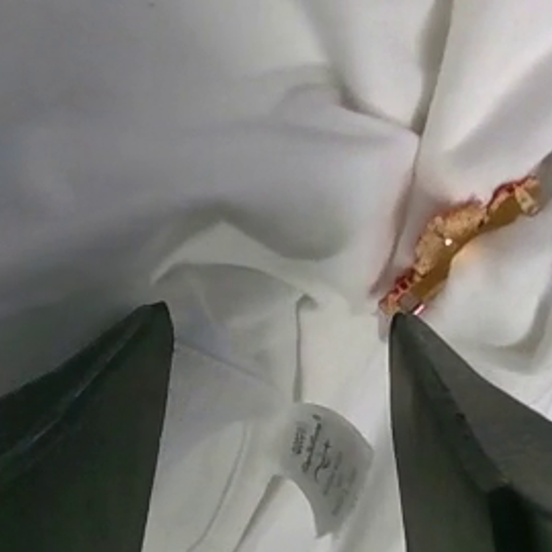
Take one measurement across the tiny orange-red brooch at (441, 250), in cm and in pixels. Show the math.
Physical span ≈ 4.7 cm
Edges: (379, 304), (528, 176)
Apparent span = √((528 − 379)² + (304 − 176)²) = 196 px
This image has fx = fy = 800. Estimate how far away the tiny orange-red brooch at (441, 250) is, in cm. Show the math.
Distance from the camera = focal length × physical span ÷ apparent span = 800 × 4.7 ÷ 196 = 19.2 cm
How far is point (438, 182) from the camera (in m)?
0.182
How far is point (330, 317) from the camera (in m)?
0.198
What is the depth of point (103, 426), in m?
0.102
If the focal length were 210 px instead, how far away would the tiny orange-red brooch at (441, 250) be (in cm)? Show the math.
Distance from the camera = focal length × physical span ÷ apparent span = 210 × 4.7 ÷ 196 = 5.0 cm
